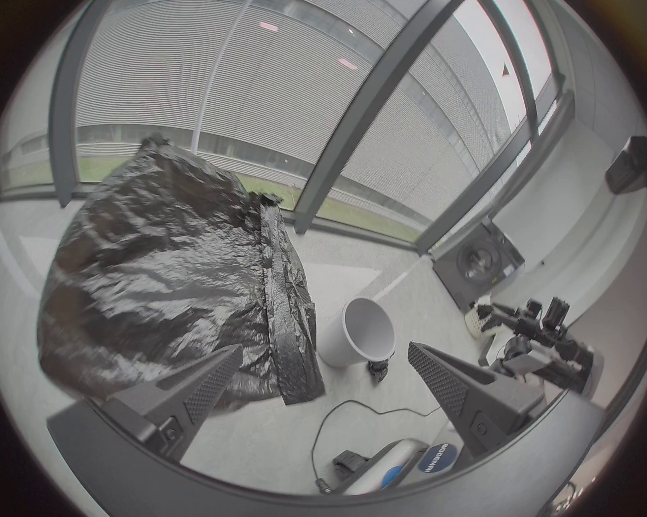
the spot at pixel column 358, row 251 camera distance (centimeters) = 120
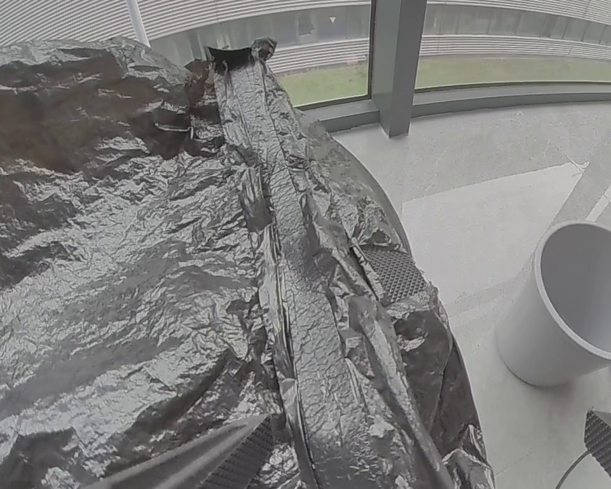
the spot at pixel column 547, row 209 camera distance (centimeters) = 65
